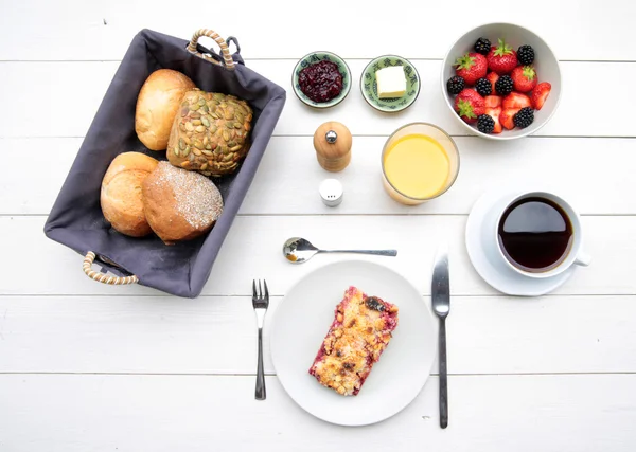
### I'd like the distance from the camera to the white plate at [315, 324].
77.2 cm

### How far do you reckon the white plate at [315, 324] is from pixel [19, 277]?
37.0 cm

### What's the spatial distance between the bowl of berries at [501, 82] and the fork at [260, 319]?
39.7 cm

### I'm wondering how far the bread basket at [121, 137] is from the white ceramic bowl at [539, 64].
49.7 cm

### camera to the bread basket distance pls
76.1 cm

